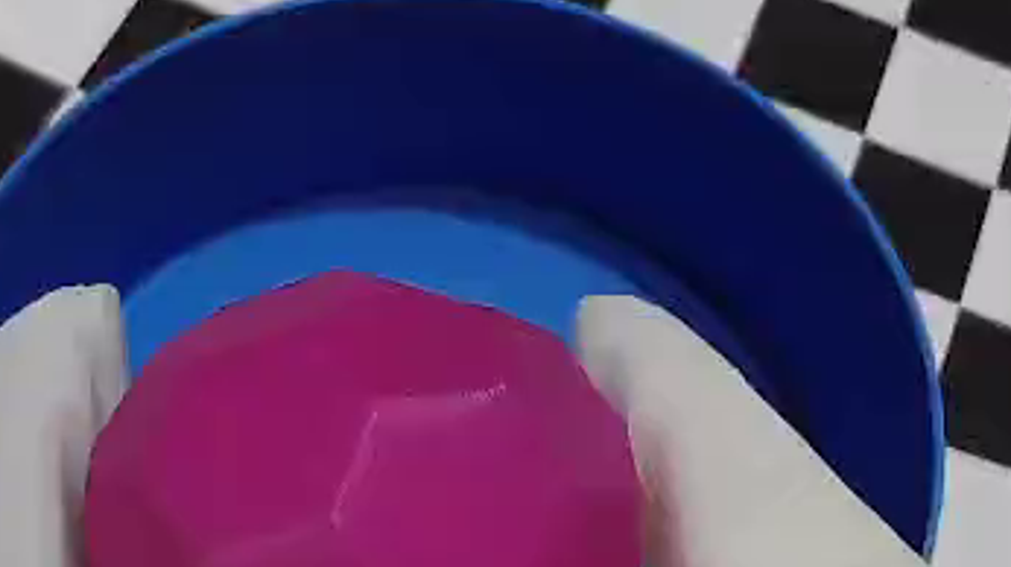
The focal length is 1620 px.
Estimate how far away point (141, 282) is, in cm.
19.6
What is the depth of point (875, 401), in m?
0.162
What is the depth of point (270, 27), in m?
0.174
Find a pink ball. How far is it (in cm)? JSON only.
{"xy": [360, 486], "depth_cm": 8.2}
